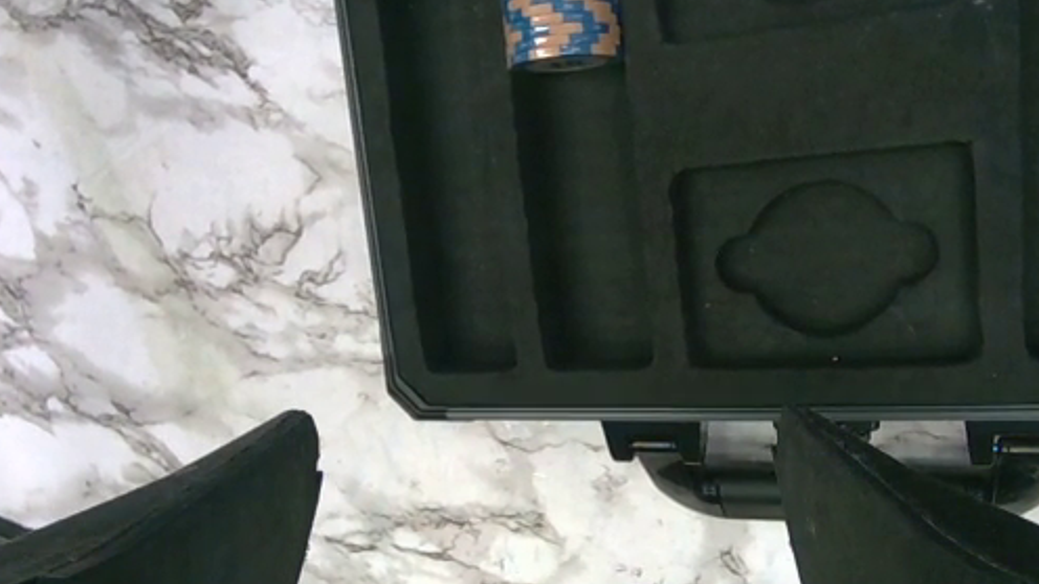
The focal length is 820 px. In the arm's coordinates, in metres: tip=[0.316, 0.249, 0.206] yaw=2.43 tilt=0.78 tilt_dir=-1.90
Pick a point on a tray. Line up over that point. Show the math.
Tray: at (899, 162)
Where the gripper would land: (709, 317)
Offset right in the picture ~ 0.060 m
Offset up in the picture ~ 0.050 m
Picture right, in the arm's axes = (cos(yaw), sin(yaw)) = (cos(2.43), sin(2.43)) = (-0.757, 0.653)
Picture up, in the arm's axes = (-sin(yaw), cos(yaw)) = (-0.653, -0.757)
Move = offset right * picture right + offset up * picture up = 0.060 * (-0.757, 0.653) + 0.050 * (-0.653, -0.757) = (-0.078, 0.001) m
Target = tip + move = (0.316, 0.249) + (-0.078, 0.001) = (0.238, 0.250) m
Distance to move = sqrt((-0.078)**2 + 0.001**2) = 0.078 m
Lined up already (within 0.02 m)? 0.078 >= 0.02, so no
